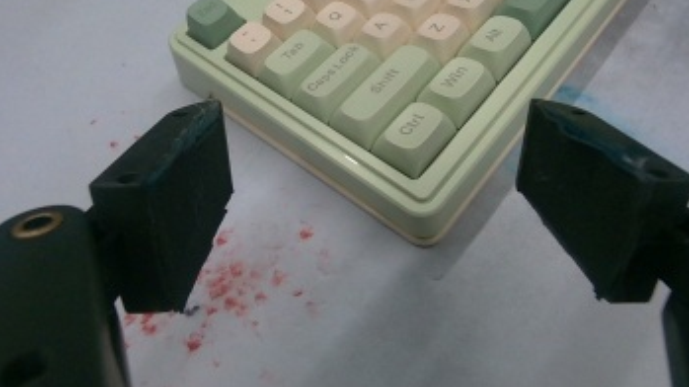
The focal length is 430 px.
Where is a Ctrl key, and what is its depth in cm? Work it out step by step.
Location: (216, 20)
Edges: (194, 37), (227, 4)
Apparent span = sqrt((227 - 194)**2 + (37 - 4)**2) = 47 px
Physical span ~ 1.9 cm
Depth = focal length * physical span / apparent span = 430 * 1.9 / 47 = 17.4 cm
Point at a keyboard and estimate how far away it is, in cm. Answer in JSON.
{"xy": [391, 32], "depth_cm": 15.6}
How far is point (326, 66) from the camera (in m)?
0.154
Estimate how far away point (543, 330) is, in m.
0.120
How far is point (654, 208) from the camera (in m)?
0.072
